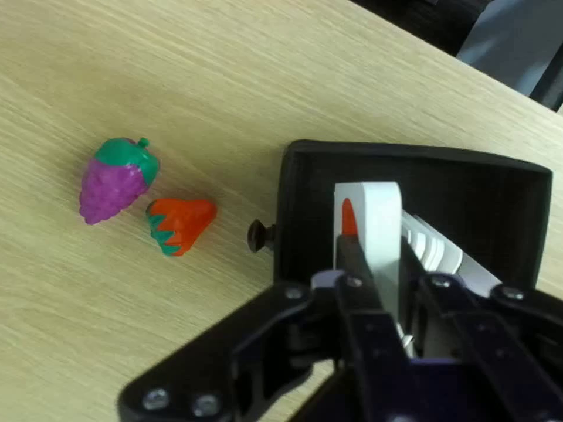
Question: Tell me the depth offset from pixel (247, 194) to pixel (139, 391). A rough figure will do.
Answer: about -10 inches

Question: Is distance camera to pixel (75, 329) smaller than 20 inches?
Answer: yes

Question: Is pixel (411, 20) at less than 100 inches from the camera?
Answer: yes

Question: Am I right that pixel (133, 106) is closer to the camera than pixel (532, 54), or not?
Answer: yes

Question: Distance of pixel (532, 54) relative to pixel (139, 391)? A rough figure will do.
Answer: about 28 inches

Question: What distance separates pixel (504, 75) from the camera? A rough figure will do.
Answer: about 27 inches

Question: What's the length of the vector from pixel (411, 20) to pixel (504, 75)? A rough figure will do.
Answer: about 18 inches

